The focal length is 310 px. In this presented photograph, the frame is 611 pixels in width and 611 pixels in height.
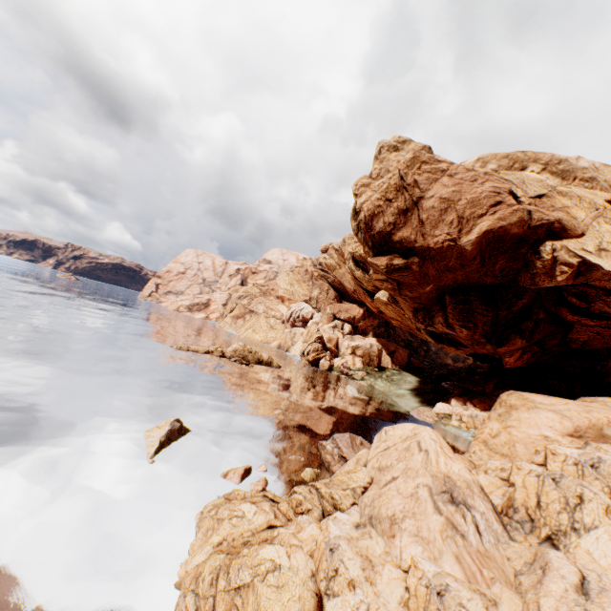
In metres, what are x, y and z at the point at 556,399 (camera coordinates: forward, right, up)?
(10.81, 8.87, -3.33)

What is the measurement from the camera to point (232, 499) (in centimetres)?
1055

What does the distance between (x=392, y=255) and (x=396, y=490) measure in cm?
3458

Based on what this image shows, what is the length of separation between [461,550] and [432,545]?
1.91ft

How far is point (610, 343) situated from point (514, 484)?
4495 centimetres

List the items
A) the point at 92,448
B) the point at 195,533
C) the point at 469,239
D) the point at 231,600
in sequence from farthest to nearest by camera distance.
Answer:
the point at 469,239, the point at 92,448, the point at 195,533, the point at 231,600

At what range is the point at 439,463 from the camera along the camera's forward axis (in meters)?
8.27

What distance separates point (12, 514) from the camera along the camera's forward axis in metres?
9.55

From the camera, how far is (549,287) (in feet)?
118

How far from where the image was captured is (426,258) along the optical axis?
120ft

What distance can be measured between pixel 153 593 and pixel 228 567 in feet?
9.41

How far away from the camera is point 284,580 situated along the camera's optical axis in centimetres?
687

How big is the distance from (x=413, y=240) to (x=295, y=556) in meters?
34.8

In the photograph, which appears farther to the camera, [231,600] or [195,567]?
[195,567]

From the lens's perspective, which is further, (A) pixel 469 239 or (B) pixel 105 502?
(A) pixel 469 239

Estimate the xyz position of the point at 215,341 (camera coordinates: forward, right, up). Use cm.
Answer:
(6016, -1776, -705)

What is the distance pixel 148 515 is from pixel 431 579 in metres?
9.83

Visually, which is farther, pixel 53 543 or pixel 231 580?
pixel 53 543

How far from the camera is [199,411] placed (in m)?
22.0

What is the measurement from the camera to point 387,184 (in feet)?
127

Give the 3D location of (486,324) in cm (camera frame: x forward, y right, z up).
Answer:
(3909, 2315, -238)

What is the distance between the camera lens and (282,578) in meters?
6.93

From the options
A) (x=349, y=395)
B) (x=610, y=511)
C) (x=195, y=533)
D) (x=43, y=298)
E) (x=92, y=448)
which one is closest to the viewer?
(x=610, y=511)
